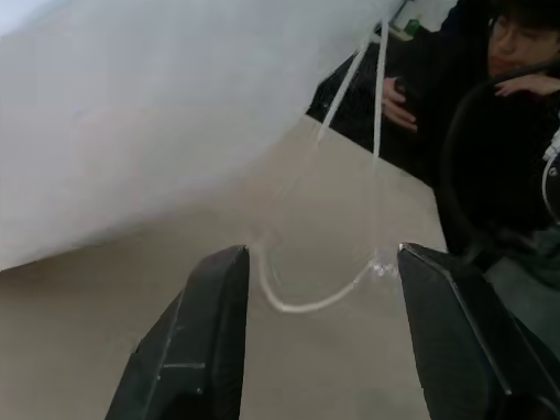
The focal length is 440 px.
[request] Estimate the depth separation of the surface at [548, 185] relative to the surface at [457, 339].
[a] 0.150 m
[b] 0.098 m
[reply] a
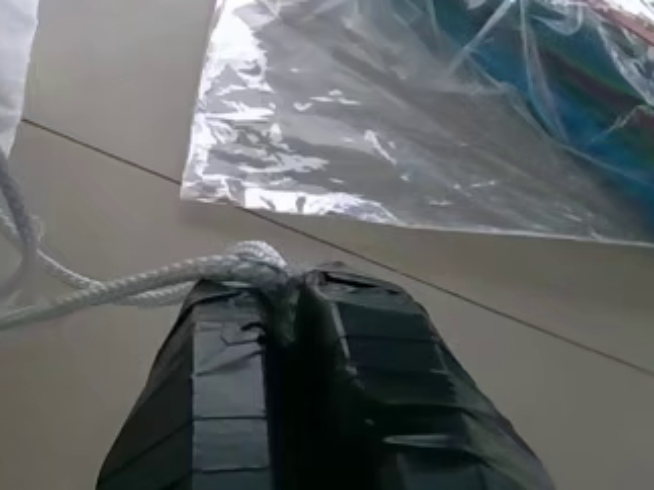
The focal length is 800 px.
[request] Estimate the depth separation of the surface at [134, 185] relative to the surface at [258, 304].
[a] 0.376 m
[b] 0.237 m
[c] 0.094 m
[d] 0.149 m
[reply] d
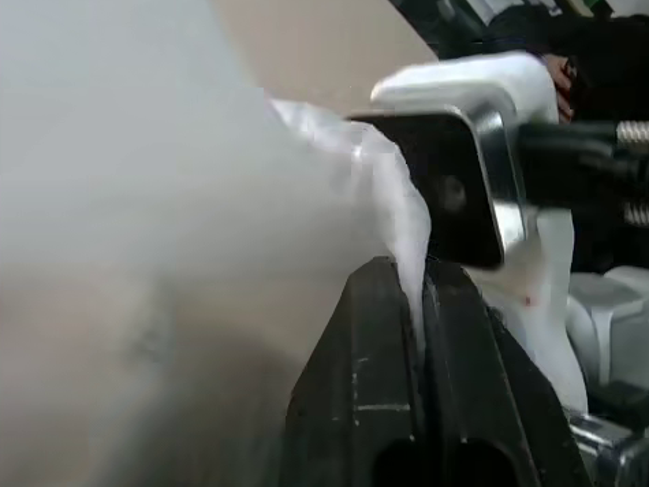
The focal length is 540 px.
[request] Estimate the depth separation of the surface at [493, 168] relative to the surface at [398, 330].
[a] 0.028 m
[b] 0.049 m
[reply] b
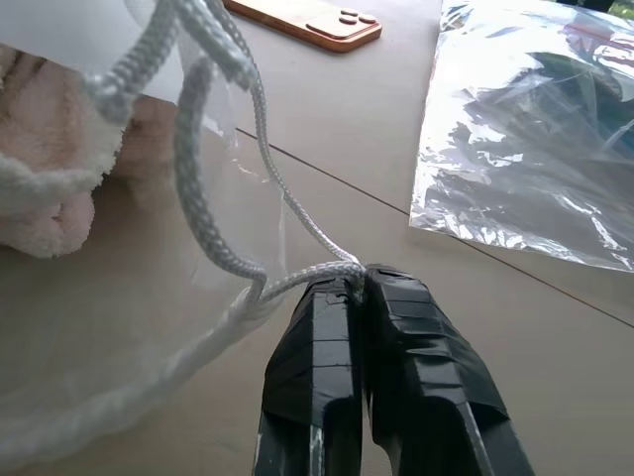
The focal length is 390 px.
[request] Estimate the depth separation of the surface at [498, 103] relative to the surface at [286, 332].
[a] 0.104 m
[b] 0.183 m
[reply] b
